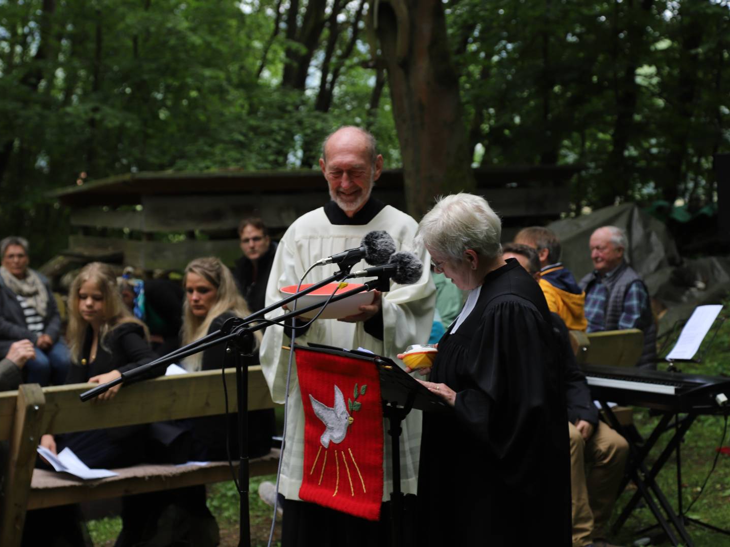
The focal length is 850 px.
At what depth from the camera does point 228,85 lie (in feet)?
46.9

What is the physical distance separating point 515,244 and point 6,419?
2.84 metres

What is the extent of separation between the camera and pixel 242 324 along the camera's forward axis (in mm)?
2854

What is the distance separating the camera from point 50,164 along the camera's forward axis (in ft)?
54.3

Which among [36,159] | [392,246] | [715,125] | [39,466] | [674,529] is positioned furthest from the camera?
[36,159]

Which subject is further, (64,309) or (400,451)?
(64,309)

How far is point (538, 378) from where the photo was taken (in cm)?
266

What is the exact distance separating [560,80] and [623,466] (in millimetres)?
7486

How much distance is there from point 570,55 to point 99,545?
29.4 feet

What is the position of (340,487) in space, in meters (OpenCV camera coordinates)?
(-0.09, 0.80, 3.16)

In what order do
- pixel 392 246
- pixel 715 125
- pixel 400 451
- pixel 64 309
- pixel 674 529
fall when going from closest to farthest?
pixel 392 246 → pixel 400 451 → pixel 674 529 → pixel 64 309 → pixel 715 125

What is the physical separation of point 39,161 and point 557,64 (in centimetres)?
1093

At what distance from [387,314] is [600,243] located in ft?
12.6

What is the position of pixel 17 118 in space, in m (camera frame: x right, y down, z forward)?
(-5.58, -2.49, 13.71)

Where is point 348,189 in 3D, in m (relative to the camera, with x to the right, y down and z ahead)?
(-0.07, -0.35, 3.59)

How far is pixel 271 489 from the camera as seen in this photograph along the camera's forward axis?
5281 millimetres

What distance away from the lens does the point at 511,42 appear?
11760 millimetres

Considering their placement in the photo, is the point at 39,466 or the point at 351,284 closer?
the point at 351,284

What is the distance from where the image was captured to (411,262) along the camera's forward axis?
2851 millimetres

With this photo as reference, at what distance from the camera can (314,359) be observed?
3115mm

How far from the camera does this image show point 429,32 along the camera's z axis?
27.6 ft

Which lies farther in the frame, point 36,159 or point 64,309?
point 36,159

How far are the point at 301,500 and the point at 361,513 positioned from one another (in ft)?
1.58
